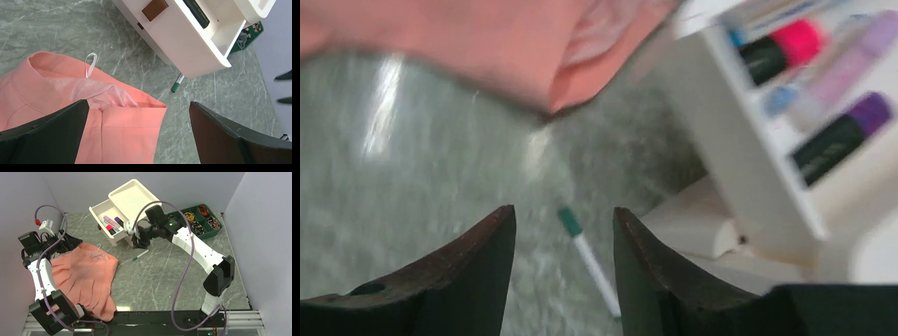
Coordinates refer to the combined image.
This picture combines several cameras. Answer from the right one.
point-to-point distance the purple highlighter seen at [841, 136]–the pink highlighter seen at [781, 48] = 70 millimeters
the pink highlighter seen at [781, 48] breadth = 27 millimeters
camera range to the purple highlighter seen at [841, 136] = 262 millimeters
